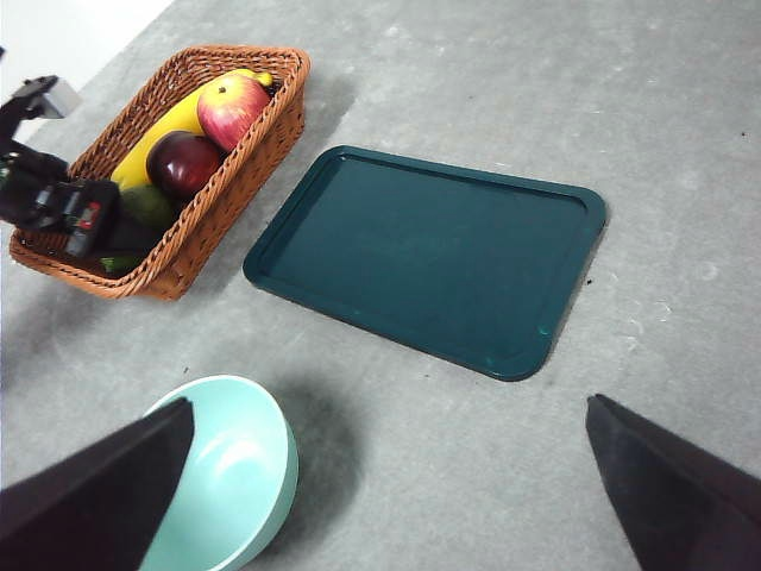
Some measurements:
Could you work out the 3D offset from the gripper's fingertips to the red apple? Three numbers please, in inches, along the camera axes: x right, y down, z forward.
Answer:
[-5.6, -7.4, 14.1]
